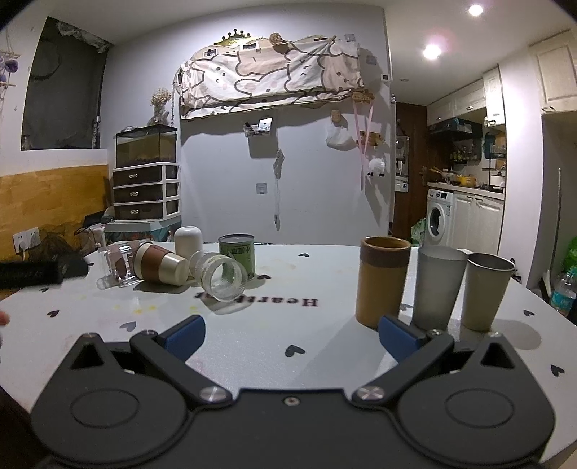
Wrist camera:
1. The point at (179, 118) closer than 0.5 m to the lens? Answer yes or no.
no
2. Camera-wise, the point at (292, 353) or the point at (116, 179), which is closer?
the point at (292, 353)
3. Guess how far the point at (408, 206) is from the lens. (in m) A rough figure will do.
about 3.18 m
